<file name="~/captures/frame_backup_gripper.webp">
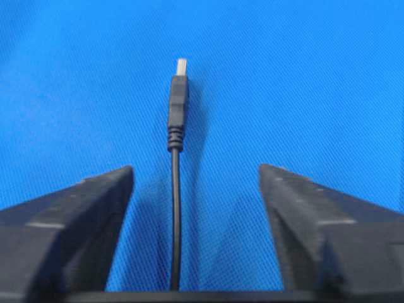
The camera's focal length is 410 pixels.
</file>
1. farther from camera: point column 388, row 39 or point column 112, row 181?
point column 388, row 39
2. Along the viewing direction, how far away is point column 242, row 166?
approximately 17.9 cm
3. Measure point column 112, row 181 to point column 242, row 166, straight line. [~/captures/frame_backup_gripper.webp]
approximately 6.9 cm
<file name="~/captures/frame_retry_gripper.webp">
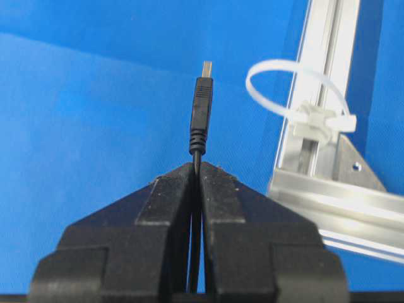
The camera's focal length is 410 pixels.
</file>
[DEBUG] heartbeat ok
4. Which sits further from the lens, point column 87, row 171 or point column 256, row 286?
point column 87, row 171
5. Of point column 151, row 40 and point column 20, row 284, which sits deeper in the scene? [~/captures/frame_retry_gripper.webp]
point column 151, row 40
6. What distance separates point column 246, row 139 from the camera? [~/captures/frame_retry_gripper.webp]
approximately 25.3 cm
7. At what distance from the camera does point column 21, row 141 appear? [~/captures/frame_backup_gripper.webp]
approximately 18.3 cm
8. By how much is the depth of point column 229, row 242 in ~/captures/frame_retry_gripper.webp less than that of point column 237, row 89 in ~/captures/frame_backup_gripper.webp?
11.2 cm
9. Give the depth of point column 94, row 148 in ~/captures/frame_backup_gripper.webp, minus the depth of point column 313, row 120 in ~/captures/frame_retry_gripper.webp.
-3.5 cm
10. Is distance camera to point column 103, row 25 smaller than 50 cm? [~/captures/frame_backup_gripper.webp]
yes
